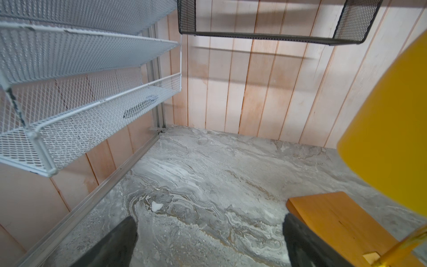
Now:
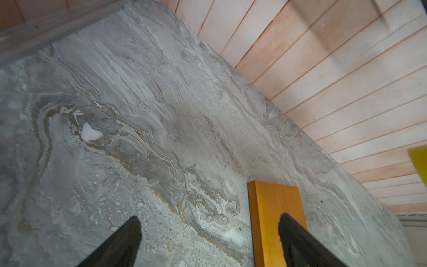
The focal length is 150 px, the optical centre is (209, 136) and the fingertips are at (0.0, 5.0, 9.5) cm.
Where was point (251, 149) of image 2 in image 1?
[276, 178]
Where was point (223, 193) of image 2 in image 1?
[265, 220]
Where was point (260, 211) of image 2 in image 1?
[308, 222]
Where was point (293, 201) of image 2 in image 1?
[344, 205]
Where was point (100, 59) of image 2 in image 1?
[153, 165]
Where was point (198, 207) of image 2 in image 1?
[246, 237]
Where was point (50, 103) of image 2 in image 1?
[133, 197]
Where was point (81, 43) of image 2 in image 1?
[143, 163]
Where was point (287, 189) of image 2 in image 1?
[331, 197]
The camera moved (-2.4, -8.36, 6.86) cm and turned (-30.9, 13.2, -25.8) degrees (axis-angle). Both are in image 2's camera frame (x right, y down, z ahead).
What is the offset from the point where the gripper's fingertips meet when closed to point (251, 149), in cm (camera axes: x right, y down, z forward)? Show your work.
Same point in image 1: (276, 178)
Lens distortion: small
With the camera's turn undone = (276, 178) rotated by (30.9, -13.2, 25.8) degrees = (232, 113)
Parallax in y = 113 - 149 = -36 px
Pixels from centre = 113 - 136 = -23 px
Depth = (focal length * move down - pixels from centre * move ahead) / parallax = (150 * (-8.36) - (-23) * 6.86) / (-36) = (-1254 - (-157.78)) / (-36) = -1096.22 / (-36) = 30.5 cm
Right of the camera ≈ 8.6 cm
Down from the camera ≈ 2.4 cm
From the fingertips = (right, down, depth) - fingertips = (8.6, 2.4, 30.5) - (0.0, 5.0, 9.5) = (8.6, -2.6, 21.0) cm
Between the fingers? no
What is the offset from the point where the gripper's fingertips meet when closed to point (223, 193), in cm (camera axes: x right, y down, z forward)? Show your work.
Same point in image 1: (265, 220)
Lens distortion: small
With the camera's turn undone = (265, 220) rotated by (30.9, -13.2, 25.8) degrees = (205, 138)
Parallax in y = 138 - 193 = -55 px
Pixels from centre = 138 - 136 = 2 px
Depth = (focal length * move down - pixels from centre * move ahead) / parallax = (150 * (-8.36) - 2 * 6.86) / (-55) = (-1254 - 13.72) / (-55) = -1267.72 / (-55) = 23.0 cm
Right of the camera ≈ 2.1 cm
Down from the camera ≈ 8.1 cm
From the fingertips = (right, down, depth) - fingertips = (2.1, 8.1, 23.0) - (0.0, 5.0, 9.5) = (2.1, 3.1, 13.5) cm
Between the fingers? no
